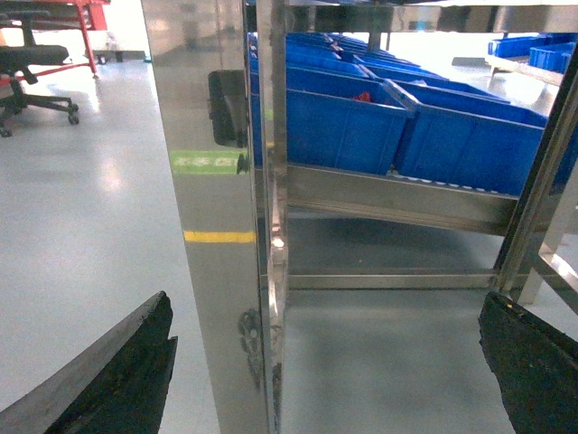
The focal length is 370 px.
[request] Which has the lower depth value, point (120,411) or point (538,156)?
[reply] Should be point (120,411).
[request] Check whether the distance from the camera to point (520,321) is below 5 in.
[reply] yes
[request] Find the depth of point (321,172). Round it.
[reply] Around 32 in.
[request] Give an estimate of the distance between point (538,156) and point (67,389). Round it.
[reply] Straight line: 36 in.
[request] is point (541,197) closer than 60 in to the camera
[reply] yes
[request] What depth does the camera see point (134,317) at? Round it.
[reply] Looks like 3 in.
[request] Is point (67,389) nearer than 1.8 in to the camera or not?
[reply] no
